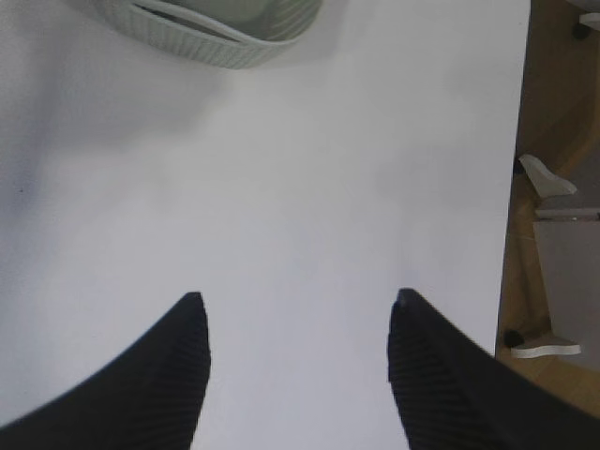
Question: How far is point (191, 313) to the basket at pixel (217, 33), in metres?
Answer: 0.221

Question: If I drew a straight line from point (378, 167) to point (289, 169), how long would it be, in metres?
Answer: 0.083

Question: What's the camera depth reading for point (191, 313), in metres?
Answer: 0.103

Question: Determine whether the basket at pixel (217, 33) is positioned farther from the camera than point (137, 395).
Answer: Yes.

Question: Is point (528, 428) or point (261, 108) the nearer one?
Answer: point (528, 428)

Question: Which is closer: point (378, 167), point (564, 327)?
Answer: point (378, 167)

